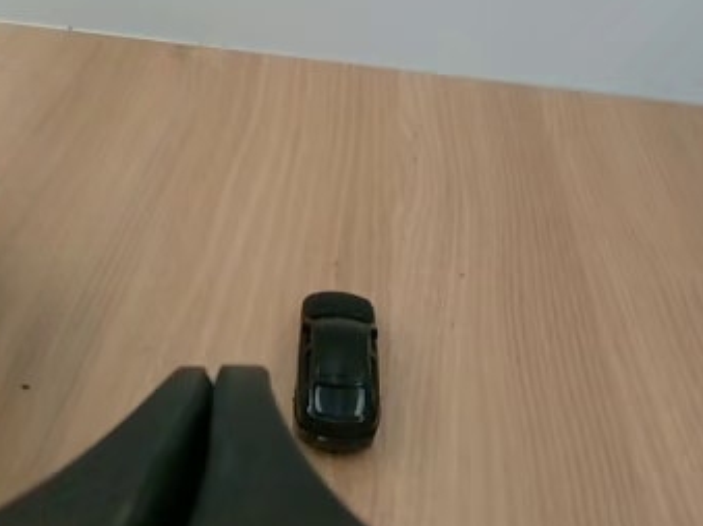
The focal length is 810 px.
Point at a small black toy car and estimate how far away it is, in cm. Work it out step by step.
Position in the image: (336, 369)
Edge pixels: (297, 371), (378, 371)
Span in the image = 378 - 297 = 81 px
Physical span: about 2.6 cm
Distance = focal length * physical span / span in the image = 810 * 2.6 / 81 = 26.0 cm
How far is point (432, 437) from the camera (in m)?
0.268
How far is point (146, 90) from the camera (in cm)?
44.3
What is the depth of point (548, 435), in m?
0.272
